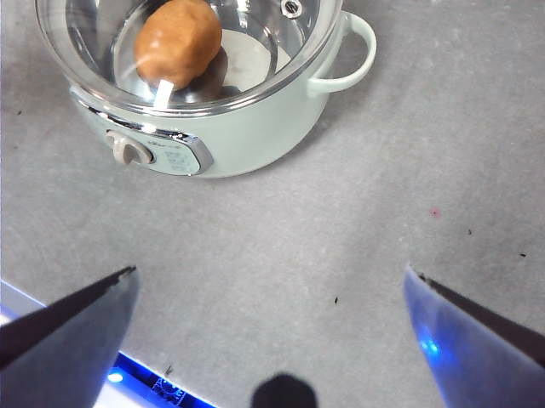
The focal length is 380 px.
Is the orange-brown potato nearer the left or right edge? left
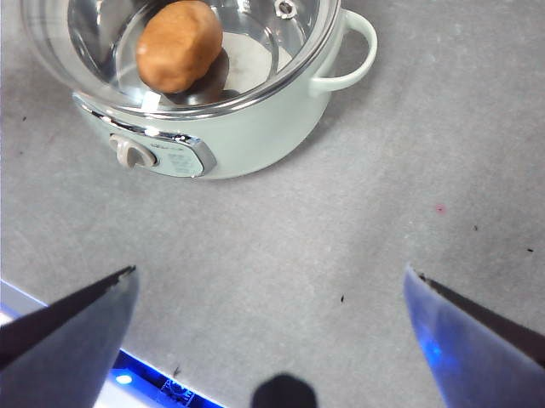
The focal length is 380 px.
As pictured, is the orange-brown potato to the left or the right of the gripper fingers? left
